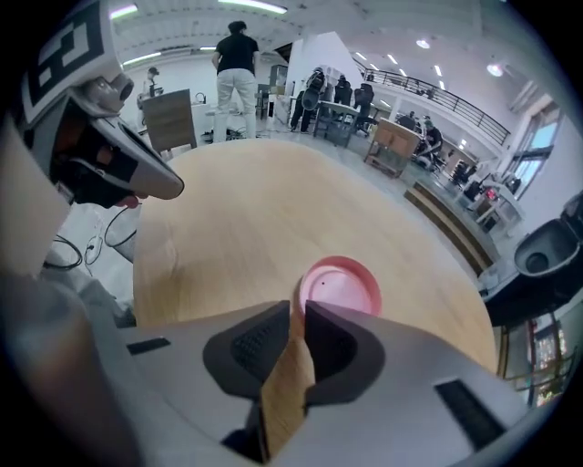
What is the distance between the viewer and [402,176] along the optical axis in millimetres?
1853

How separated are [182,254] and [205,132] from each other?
2526 millimetres

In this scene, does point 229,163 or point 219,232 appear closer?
point 219,232

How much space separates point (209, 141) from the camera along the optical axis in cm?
159.0

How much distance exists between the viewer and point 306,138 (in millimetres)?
2335

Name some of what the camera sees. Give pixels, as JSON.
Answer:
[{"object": "pink lid", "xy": [339, 287]}]

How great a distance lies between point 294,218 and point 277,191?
69 mm

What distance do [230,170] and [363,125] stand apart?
387.9 cm

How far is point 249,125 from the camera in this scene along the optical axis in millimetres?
1370

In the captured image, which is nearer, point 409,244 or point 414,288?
point 414,288

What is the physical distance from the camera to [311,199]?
230 mm

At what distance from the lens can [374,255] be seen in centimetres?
17.3

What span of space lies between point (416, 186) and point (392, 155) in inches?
26.56

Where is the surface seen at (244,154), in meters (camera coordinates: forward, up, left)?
(0.325, 0.212, 0.134)

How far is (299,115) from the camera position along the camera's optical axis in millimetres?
2499

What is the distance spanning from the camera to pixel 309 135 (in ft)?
8.353

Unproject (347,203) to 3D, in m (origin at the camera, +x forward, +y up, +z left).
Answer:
(0.239, 0.055, -0.096)

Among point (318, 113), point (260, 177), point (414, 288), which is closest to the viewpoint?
point (414, 288)
